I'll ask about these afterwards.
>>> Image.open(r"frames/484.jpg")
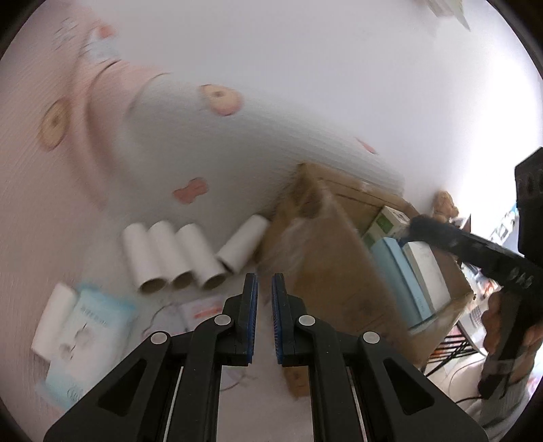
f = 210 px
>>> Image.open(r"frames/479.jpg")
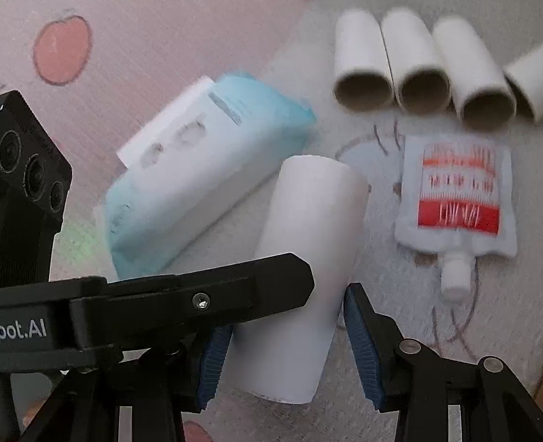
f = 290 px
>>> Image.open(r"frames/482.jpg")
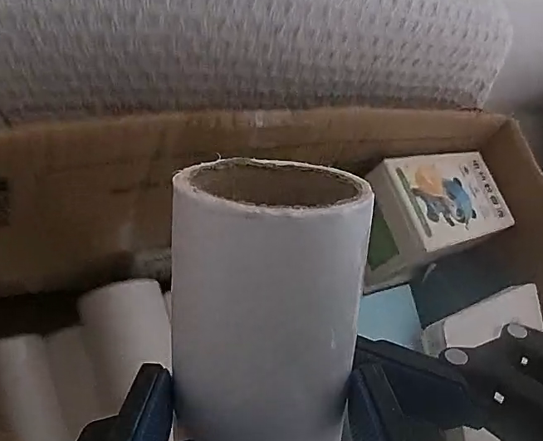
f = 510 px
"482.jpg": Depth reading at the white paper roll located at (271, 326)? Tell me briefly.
That's 9.8 cm.

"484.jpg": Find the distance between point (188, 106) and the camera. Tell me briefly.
23.3 cm.

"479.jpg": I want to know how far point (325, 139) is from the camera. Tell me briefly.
18.5 cm from the camera.

